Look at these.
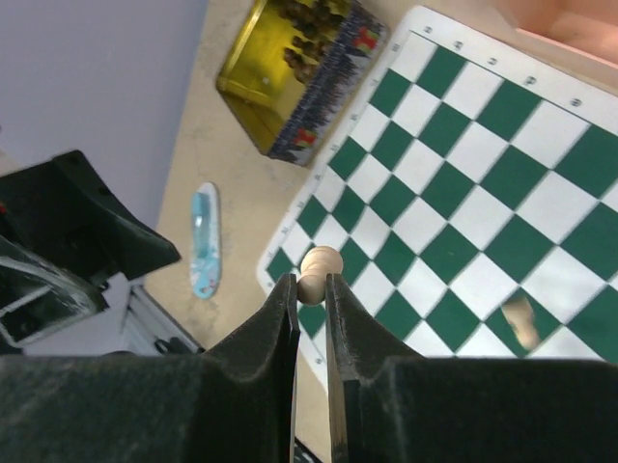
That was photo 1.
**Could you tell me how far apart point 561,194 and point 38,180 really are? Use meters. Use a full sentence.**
Taking depth into account, point 561,194 and point 38,180 are 0.354 metres apart.

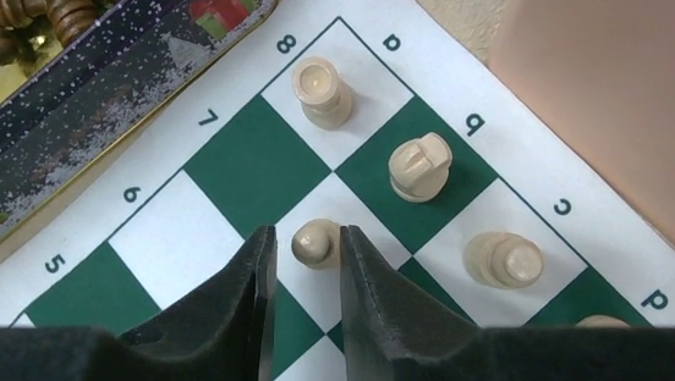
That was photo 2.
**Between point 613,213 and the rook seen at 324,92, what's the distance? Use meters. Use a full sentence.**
The 3D distance between point 613,213 and the rook seen at 324,92 comes to 0.094 metres.

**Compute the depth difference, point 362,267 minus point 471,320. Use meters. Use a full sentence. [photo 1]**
Point 362,267 sits deeper in the scene than point 471,320, by 0.083 metres.

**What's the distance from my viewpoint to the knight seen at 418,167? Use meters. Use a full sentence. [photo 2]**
The knight seen at 418,167 appears at a camera distance of 0.133 metres.

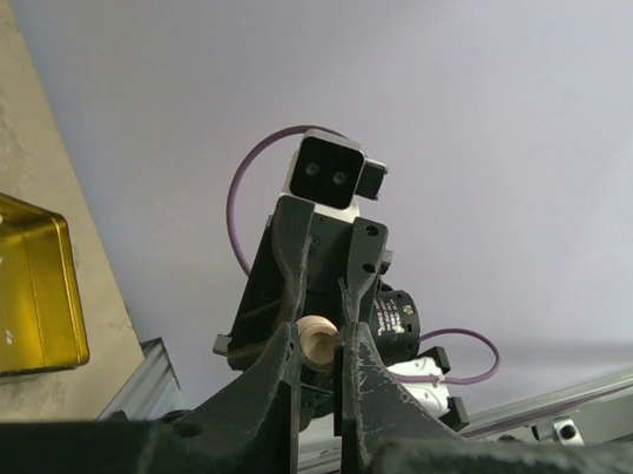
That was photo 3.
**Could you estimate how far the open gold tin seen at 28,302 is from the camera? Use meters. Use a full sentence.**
From the lens, the open gold tin seen at 28,302 is about 0.560 metres away.

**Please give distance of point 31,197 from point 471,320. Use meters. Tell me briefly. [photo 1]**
The distance from point 31,197 to point 471,320 is 0.321 metres.

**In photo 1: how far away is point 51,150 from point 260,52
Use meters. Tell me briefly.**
Point 260,52 and point 51,150 are 0.362 metres apart.

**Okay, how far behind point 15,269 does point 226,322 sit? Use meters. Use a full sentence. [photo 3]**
From the viewpoint, point 226,322 is farther than point 15,269 by approximately 0.289 metres.

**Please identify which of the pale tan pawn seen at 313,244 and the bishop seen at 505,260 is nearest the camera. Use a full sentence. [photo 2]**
Comparing the pale tan pawn seen at 313,244 and the bishop seen at 505,260, the smaller distance from the camera belongs to the bishop.

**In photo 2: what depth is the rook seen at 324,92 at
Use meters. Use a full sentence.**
Along the camera's viewing axis, the rook seen at 324,92 is 0.148 metres out.

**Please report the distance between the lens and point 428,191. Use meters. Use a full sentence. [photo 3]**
Relative to the camera, point 428,191 sits at a depth of 0.792 metres.

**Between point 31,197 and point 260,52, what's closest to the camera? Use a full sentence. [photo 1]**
For point 31,197 versus point 260,52, closer to the camera is point 31,197.

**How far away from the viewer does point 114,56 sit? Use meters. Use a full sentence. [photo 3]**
As far as I can tell, point 114,56 is 0.766 metres from the camera.

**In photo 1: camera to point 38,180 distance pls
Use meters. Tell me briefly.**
The camera depth at point 38,180 is 0.287 metres.

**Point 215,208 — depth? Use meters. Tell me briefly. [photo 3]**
The depth of point 215,208 is 0.808 metres.

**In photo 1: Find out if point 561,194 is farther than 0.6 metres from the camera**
no

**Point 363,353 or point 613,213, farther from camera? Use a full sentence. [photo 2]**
Out of point 363,353 and point 613,213, the one further from the camera is point 613,213.

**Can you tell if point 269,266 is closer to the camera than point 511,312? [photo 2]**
yes

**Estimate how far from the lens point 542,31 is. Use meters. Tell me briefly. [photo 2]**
Looking through the camera, point 542,31 is about 0.127 metres away.

